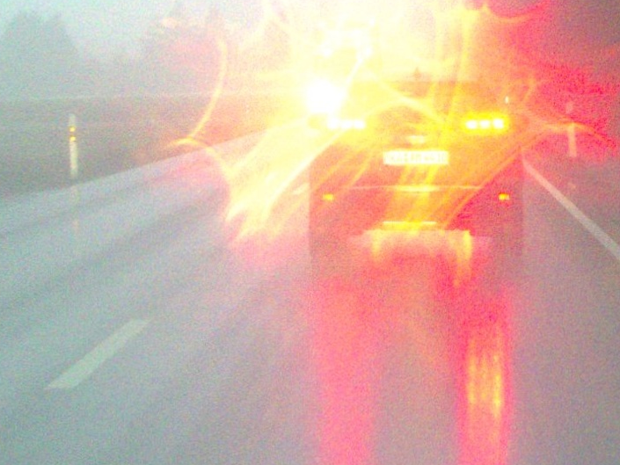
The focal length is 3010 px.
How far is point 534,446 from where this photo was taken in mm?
23418

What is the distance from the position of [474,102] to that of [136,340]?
22.6ft

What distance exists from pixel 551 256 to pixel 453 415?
4.75 feet

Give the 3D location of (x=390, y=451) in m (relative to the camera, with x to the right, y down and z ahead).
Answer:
(0.63, 1.69, 23.53)

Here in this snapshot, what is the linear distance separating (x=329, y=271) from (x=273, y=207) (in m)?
0.66

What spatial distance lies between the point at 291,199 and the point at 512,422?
243 cm

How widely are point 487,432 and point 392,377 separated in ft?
2.82

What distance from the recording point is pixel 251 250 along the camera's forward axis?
2353 centimetres

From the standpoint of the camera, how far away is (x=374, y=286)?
2343 centimetres

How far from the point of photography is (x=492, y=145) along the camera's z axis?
2336 cm

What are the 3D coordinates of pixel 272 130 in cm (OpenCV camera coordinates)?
(-29, -79, 2337)

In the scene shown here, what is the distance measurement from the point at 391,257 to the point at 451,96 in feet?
4.35

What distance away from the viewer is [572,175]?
76.8 ft

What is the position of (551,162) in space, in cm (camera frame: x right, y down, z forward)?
(188, -54, 2334)

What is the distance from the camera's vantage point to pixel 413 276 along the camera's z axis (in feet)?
76.9

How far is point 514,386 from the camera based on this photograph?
23381 millimetres

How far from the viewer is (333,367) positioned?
2357 centimetres

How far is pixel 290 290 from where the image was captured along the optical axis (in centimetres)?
2343
